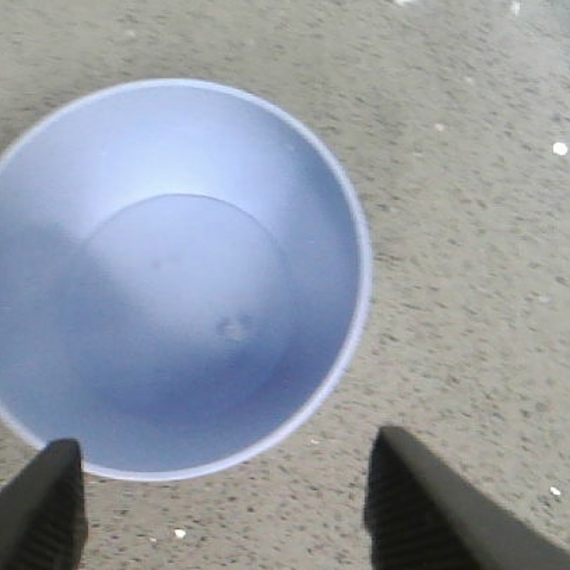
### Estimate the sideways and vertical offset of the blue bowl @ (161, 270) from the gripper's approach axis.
To line the gripper up with the blue bowl @ (161, 270) in its own frame, it should move 1.2 in left and 1.2 in down.

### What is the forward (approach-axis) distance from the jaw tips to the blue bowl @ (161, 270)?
In the pointing direction, the distance still to close between the jaws and the blue bowl @ (161, 270) is 8.1 in.

